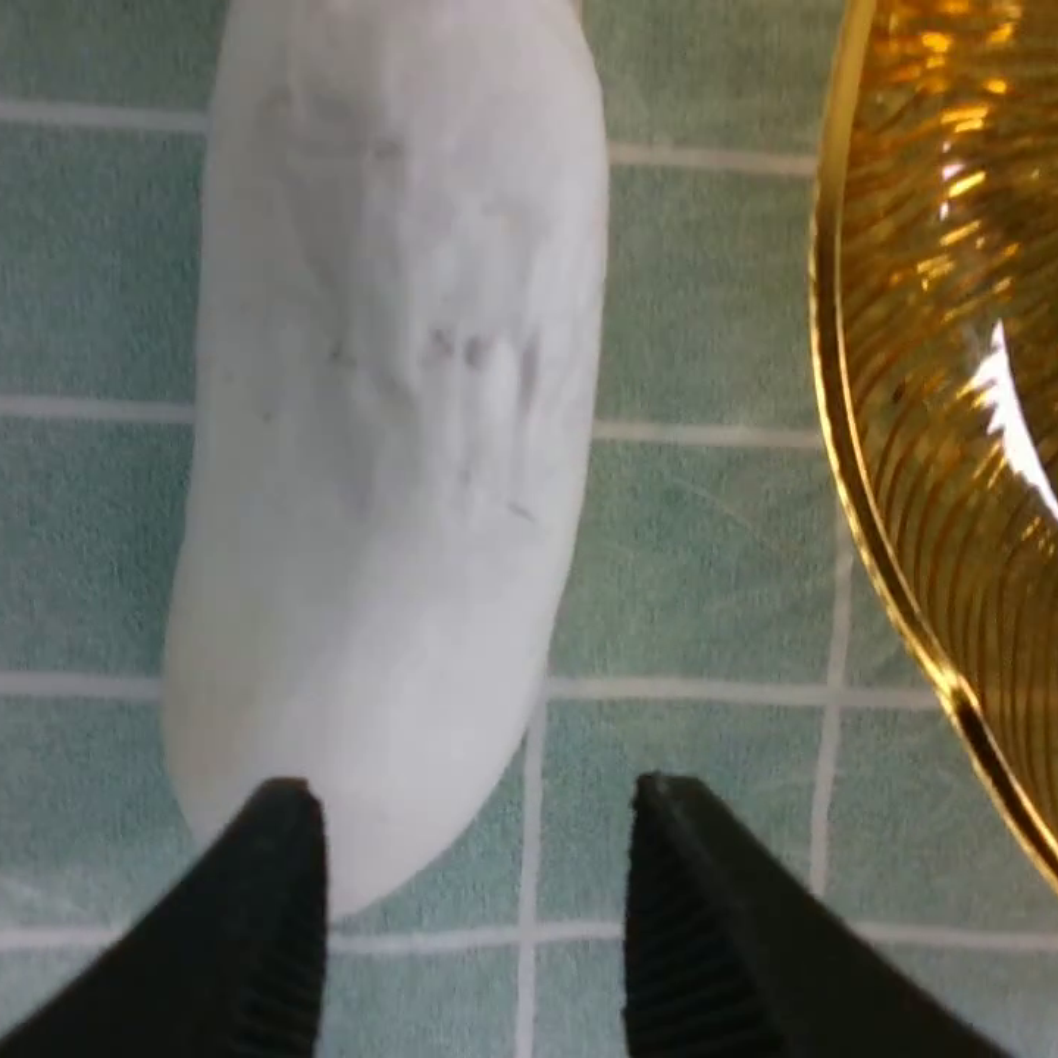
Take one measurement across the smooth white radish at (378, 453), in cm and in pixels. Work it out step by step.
Physical size ≈ 4.8 cm
Endpoints: (194, 438), (586, 470)
Apparent size = √((586 − 194)² + (470 − 438)²) = 393 px
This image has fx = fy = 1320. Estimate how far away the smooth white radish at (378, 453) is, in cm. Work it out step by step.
Depth = focal length × physical size / apparent size = 1320 × 4.8 / 393 = 16.1 cm
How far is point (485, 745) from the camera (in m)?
0.17
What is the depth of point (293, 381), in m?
0.15
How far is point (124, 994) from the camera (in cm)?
8.0
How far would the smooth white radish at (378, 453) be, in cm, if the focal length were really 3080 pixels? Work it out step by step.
Depth = focal length × physical size / apparent size = 3080 × 4.8 / 393 = 37.6 cm
